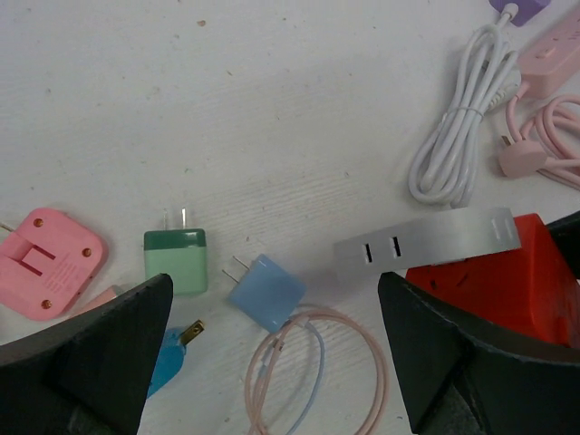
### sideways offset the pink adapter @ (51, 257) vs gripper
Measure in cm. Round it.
left 15 centimetres

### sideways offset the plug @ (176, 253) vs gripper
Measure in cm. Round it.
left 7 centimetres

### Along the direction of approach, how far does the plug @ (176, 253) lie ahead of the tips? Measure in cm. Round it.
6 centimetres

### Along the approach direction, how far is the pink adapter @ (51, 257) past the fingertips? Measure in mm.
55 millimetres

